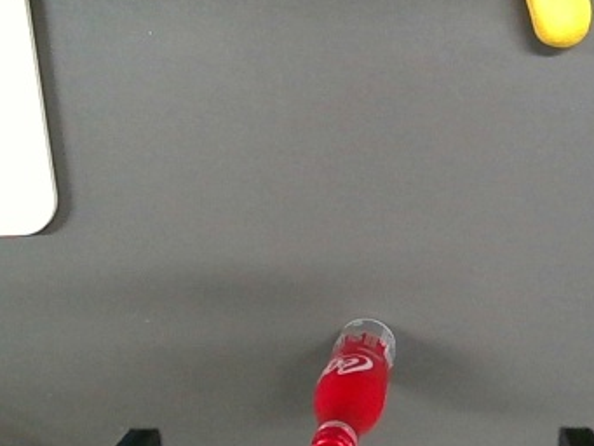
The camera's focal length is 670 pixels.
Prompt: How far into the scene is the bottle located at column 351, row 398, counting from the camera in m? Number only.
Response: 0.467

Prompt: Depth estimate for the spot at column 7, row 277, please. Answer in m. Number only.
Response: 0.660

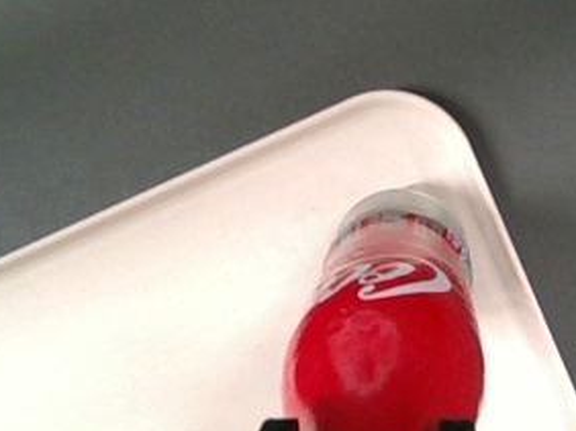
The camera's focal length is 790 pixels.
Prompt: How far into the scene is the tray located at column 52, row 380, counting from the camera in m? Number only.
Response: 0.354

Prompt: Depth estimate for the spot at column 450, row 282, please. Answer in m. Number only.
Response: 0.196

